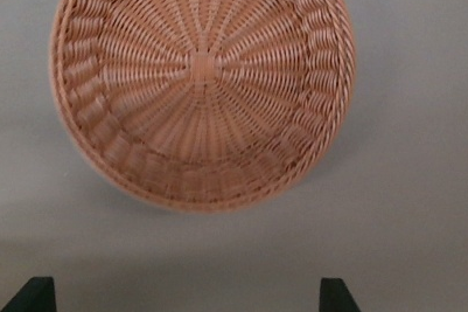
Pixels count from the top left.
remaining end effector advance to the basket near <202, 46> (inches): 12.8
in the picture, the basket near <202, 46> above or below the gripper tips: above
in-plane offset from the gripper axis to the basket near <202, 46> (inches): left 0.4 and up 3.8
